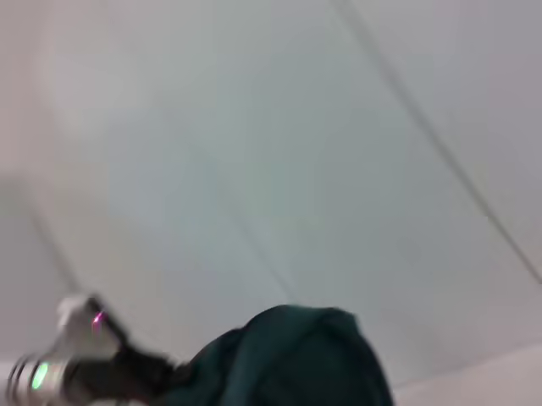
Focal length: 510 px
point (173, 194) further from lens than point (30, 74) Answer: no
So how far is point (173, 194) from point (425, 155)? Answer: The distance is about 547 mm.
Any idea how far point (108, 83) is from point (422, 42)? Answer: It comes to 686 mm.
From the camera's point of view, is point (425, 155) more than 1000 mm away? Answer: no
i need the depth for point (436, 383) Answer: The camera is 694 mm from point (436, 383).
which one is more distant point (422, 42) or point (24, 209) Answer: Point (24, 209), it's more distant.
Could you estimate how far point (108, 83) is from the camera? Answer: I'd estimate 1029 mm.
